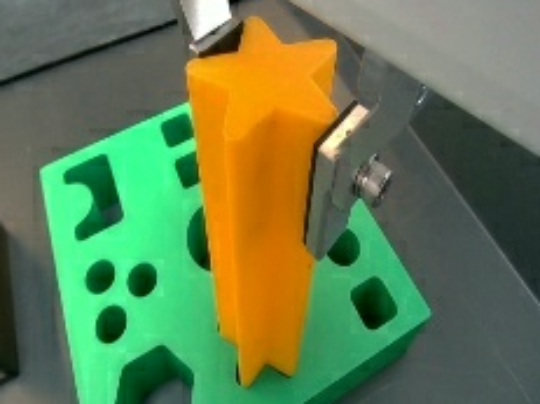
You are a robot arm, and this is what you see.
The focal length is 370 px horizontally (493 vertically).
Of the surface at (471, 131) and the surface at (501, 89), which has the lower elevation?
The surface at (471, 131).
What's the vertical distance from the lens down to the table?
Approximately 27.9 cm.
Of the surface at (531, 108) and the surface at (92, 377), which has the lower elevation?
The surface at (92, 377).
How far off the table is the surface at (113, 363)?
Approximately 5.1 cm.
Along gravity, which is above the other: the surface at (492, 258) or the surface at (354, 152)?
The surface at (354, 152).
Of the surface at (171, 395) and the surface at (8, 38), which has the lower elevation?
The surface at (171, 395).
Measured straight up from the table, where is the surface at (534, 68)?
Approximately 23.9 cm.
